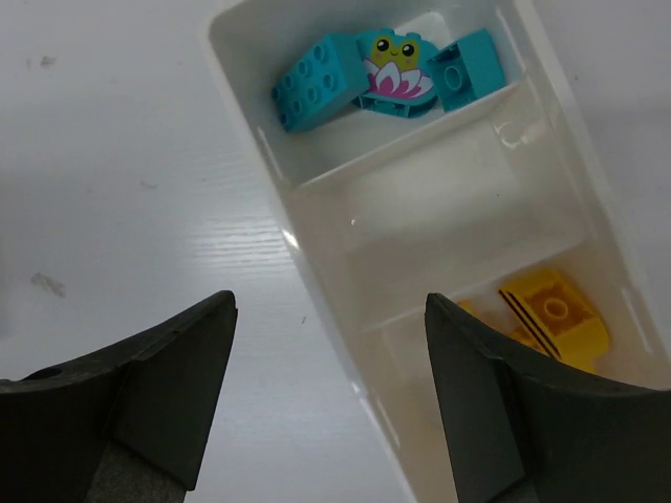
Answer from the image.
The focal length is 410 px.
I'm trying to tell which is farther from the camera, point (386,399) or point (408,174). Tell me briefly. Point (408,174).
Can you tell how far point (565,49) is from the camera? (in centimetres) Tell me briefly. It's roughly 25.8 cm from the lens.
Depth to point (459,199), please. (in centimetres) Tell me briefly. 27.5 cm from the camera.
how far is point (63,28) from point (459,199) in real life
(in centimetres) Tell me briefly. Best guess: 30.9 cm.
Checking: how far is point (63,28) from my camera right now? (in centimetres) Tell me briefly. 29.6 cm from the camera.
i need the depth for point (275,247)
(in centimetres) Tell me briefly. It's 29.4 cm away.
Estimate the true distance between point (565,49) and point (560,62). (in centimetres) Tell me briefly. My estimate is 0.8 cm.
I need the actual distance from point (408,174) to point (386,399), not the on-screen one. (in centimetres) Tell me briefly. Estimated: 14.5 cm.
